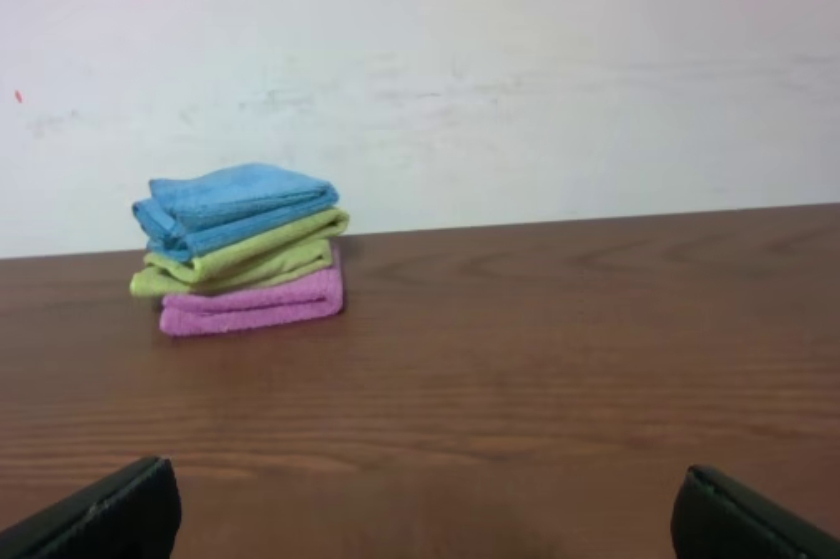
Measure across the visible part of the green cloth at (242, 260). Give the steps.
Actual size ≈ 17.9 cm
Edges: (130, 289), (327, 240)
Apparent size = √((327 - 130)² + (289 - 240)²) = 203 px
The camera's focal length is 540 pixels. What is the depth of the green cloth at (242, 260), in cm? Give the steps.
Depth = focal length · actual size / apparent size = 540 · 17.9 / 203 = 47.6 cm
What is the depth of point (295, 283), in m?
0.483
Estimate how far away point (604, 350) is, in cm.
40.9
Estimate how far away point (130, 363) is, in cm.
43.6
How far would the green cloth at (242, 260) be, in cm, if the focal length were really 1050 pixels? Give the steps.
Depth = focal length · actual size / apparent size = 1050 · 17.9 / 203 = 92.6 cm
